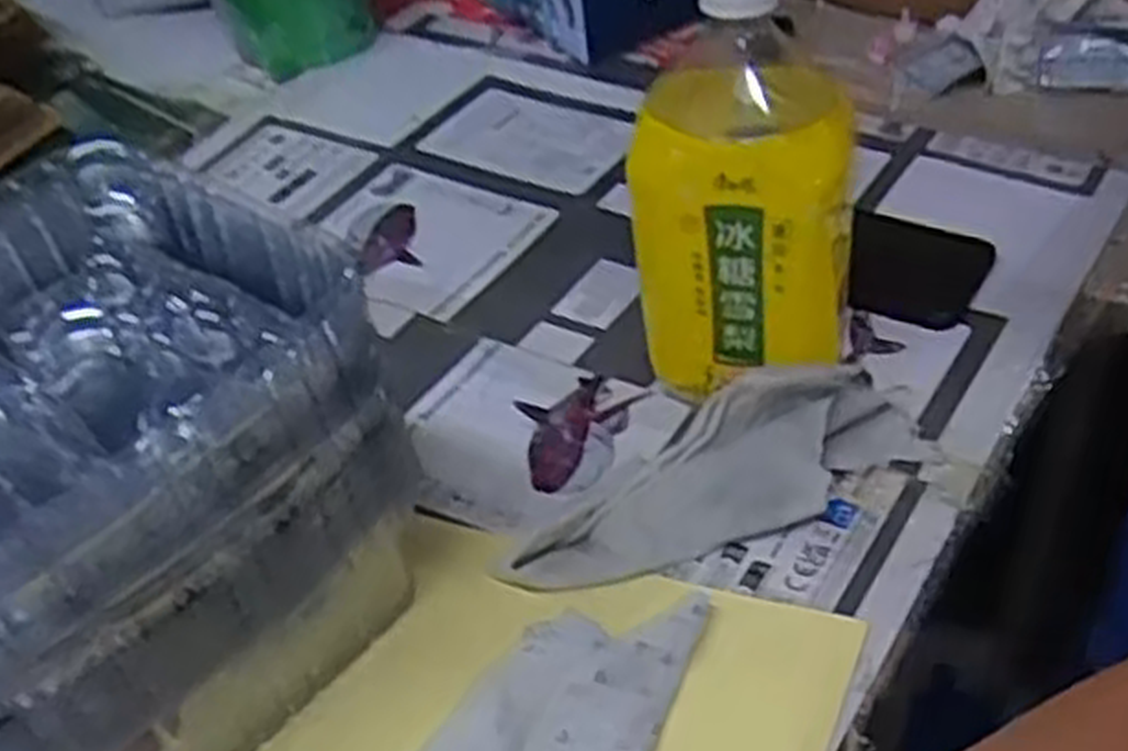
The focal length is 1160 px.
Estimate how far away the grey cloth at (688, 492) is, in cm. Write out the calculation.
Endpoints: (509, 583), (885, 392)
Real size ≈ 19.2 cm
Size in pixels = sqrt((885 - 509)^2 + (583 - 392)^2) = 422 px
Distance from the camera = focal length * real size / size in pixels = 1160 * 19.2 / 422 = 52.8 cm
